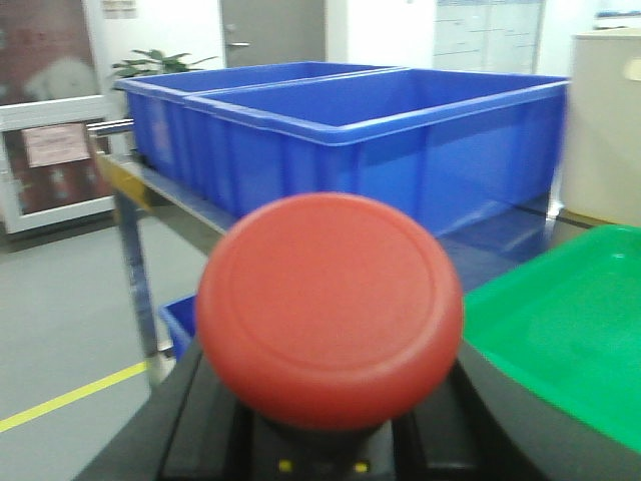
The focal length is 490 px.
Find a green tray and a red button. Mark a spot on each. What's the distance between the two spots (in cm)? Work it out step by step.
Green tray: at (555, 323), depth ≈ 43.4 cm
Red button: at (331, 305), depth ≈ 7.4 cm
Offset in the image plane ≈ 21.8 cm
Depth offset = 43.4 - 7.4 = 36.0 cm
Total distance = sqrt(offset in the image plane^2 + depth offset^2) = sqrt(21.8^2 + 36.0^2) = 42.1 cm
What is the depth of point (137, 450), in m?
0.073
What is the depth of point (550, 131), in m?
0.703
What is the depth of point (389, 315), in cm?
7.4
